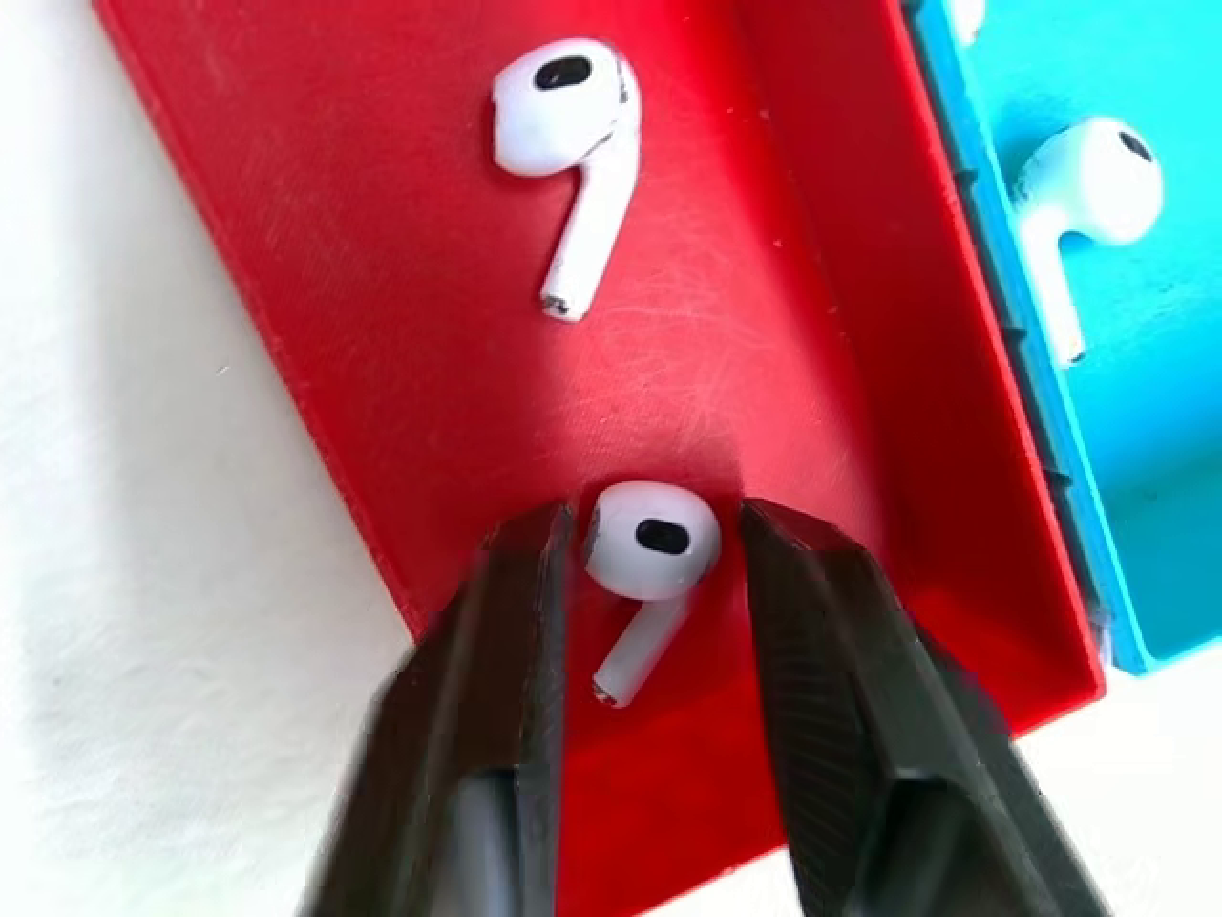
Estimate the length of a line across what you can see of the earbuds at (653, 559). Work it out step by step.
True span: about 2.6 cm
Endpoints: (653, 482), (653, 665)
Span in pixels = 665 - 482 = 183 px
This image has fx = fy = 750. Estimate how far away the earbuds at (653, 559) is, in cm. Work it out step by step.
Depth = focal length * true span / span in pixels = 750 * 2.6 / 183 = 10.7 cm
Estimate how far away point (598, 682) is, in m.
0.106
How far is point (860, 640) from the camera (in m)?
0.066
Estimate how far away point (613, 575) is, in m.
0.100
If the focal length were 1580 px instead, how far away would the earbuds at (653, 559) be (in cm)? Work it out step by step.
Depth = focal length * true span / span in pixels = 1580 * 2.6 / 183 = 22.4 cm
